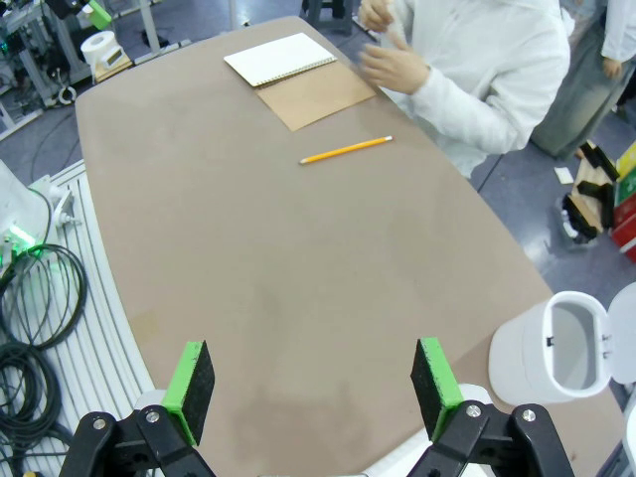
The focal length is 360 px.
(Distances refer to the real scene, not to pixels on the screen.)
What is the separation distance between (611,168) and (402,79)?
226.6 centimetres

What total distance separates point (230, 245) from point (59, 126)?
2.045 meters

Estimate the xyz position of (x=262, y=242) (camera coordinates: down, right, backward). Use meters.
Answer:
(-0.005, -0.083, -0.524)

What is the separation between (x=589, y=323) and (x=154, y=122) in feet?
2.615

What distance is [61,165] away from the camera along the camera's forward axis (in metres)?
1.603

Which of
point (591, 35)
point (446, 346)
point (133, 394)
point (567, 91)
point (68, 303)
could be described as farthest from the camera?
point (567, 91)

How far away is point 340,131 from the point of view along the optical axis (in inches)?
24.82

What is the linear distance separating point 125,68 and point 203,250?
1649 millimetres

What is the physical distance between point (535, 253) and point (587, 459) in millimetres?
1383

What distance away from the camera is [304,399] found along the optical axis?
1.415ft

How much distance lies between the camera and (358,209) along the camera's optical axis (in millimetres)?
561

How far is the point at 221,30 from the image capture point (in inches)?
85.57

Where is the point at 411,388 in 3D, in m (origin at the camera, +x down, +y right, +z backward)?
(0.188, 0.123, -0.445)

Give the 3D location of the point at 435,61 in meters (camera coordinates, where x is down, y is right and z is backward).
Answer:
(-0.371, 0.233, -0.635)

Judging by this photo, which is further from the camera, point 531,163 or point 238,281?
point 531,163

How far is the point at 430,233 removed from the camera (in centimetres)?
55.2

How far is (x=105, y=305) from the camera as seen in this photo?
598mm

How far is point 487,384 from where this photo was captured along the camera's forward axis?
1.481 feet

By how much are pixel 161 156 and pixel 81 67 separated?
1997mm

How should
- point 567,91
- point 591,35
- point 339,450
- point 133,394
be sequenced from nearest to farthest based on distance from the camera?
point 339,450 → point 133,394 → point 591,35 → point 567,91

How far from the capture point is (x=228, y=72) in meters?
0.692

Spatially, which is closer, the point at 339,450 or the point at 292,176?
the point at 339,450

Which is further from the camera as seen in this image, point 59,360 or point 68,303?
point 68,303
